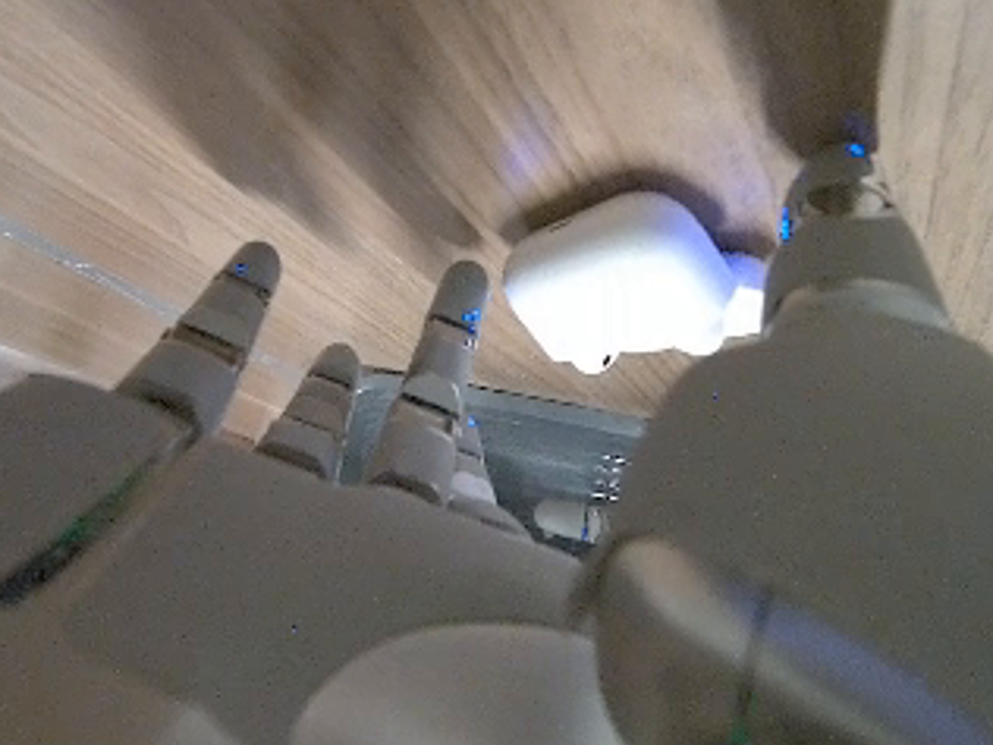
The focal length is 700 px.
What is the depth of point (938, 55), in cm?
11.1
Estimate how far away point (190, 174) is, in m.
0.200
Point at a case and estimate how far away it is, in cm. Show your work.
Position in the image: (633, 275)
Edges: (623, 192), (651, 350)
Size in the image = √((651 - 623)² + (350 - 192)²) = 160 px
True size ≈ 3.9 cm
Distance from the camera = focal length × true size / size in the image = 700 × 3.9 / 160 = 17.1 cm
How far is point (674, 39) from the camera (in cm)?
11.9
